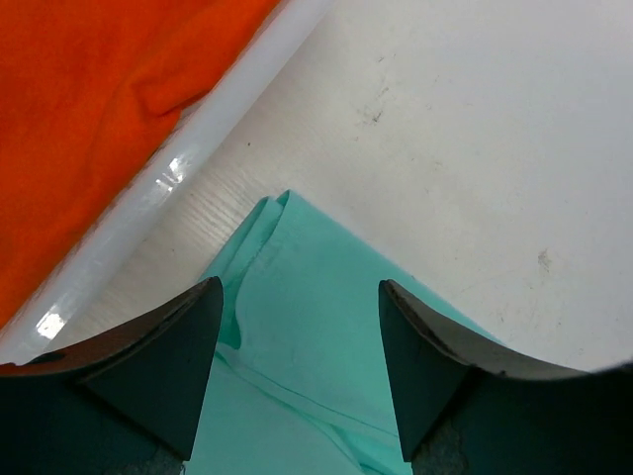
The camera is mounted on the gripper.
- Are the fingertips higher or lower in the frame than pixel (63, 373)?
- higher
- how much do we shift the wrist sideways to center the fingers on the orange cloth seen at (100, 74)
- left 101 mm
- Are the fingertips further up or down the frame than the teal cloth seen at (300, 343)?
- up
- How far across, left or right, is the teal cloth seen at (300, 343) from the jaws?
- left 5 mm
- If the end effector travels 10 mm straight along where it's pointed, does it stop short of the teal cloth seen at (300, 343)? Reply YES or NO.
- YES
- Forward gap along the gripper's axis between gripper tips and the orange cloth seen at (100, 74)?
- 98 mm
